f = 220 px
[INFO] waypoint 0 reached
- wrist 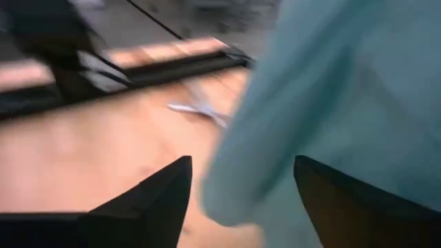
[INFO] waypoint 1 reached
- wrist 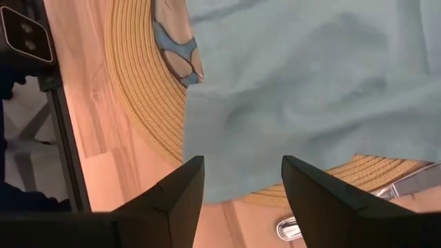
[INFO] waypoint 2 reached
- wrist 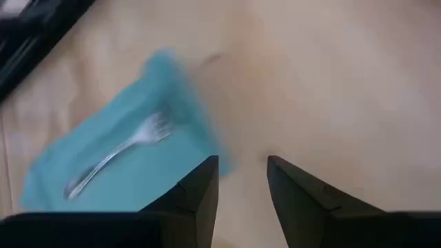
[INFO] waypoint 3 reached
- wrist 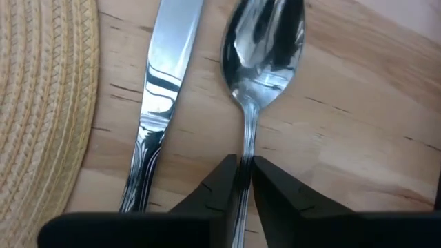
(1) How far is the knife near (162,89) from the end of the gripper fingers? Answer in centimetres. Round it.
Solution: Roughly 5 cm
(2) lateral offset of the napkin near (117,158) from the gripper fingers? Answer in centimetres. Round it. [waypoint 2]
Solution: 11 cm to the left
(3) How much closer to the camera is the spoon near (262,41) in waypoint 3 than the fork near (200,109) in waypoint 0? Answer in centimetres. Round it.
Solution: 29 cm
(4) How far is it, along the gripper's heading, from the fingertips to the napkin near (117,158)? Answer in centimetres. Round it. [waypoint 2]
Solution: Roughly 10 cm
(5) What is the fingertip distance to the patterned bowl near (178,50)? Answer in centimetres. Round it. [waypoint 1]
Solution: Roughly 15 cm
